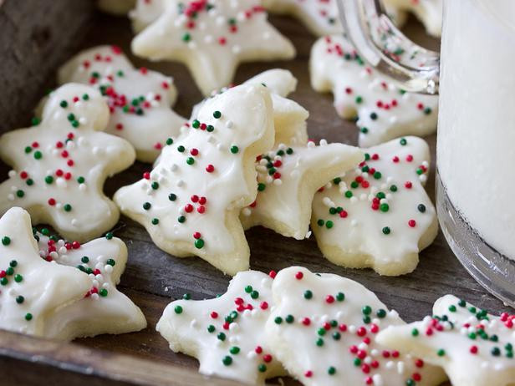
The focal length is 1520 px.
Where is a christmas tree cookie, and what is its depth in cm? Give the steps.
Position in the image: (206, 180)
Edges: (170, 252), (253, 85)
Size in the image = √((253 − 170)² + (252 − 85)²) = 186 px
Real size ≈ 5.0 cm
Depth = focal length × real size ÷ size in the image = 1520 × 5.0 ÷ 186 = 40.9 cm
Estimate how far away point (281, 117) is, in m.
0.420
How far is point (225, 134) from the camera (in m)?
0.406
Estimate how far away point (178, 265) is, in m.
0.419
